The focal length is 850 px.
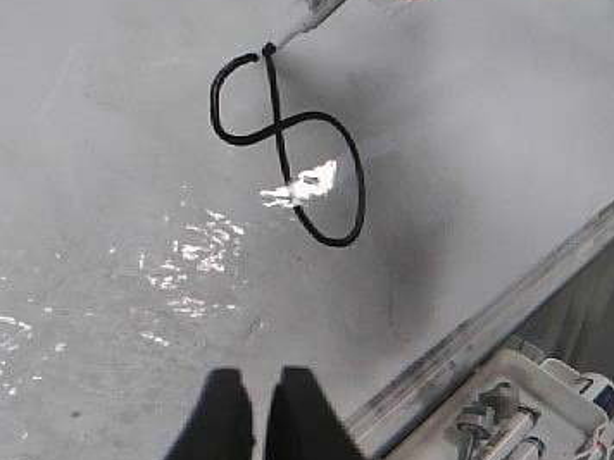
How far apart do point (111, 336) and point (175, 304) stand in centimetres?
3.0

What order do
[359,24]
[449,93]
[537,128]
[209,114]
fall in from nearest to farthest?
1. [209,114]
2. [359,24]
3. [449,93]
4. [537,128]

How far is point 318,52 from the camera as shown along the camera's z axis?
15.73 inches

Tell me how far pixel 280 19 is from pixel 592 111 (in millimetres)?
256

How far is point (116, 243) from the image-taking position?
0.309 meters

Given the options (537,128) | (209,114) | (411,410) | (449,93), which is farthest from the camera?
(537,128)

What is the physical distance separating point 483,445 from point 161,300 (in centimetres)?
33.4

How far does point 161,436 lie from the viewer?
30.6 cm

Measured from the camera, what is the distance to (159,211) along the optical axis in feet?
1.064

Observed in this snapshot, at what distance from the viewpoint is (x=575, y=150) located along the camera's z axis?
1.742 ft

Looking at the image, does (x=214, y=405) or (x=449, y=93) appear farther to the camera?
(x=449, y=93)

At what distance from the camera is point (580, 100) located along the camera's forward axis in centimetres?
54.6

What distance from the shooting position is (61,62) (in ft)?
1.010

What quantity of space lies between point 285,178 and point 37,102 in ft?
0.378

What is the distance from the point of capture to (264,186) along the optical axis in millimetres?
361

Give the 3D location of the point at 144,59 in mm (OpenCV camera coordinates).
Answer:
(-65, -68, 333)

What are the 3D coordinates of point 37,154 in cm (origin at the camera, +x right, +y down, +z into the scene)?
(-9.5, -2.7, 29.5)

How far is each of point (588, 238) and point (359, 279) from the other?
19.3 centimetres

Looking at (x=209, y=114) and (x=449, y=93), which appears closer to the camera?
(x=209, y=114)

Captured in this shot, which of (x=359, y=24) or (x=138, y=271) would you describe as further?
(x=359, y=24)

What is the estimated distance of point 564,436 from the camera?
0.613 m

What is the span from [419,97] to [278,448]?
365mm

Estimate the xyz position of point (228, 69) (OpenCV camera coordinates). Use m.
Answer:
(-0.034, -0.069, 0.361)
